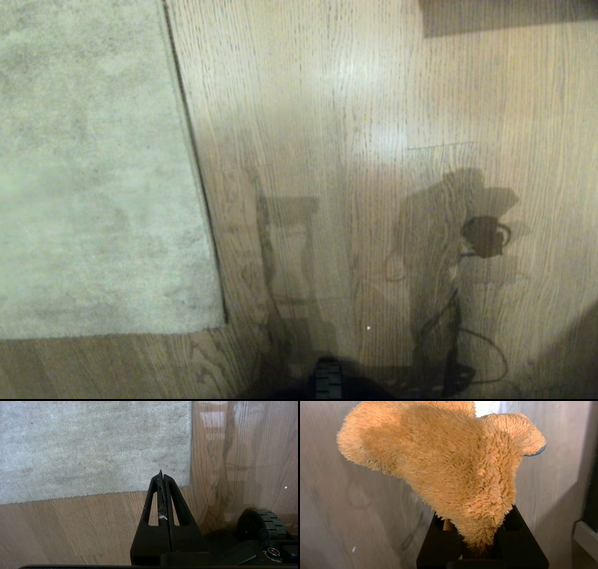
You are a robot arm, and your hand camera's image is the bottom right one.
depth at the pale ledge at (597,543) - 0.389 meters
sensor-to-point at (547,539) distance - 0.486 meters
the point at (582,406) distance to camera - 0.339 meters
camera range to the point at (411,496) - 0.395 meters
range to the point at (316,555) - 0.441 meters
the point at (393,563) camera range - 0.470 meters
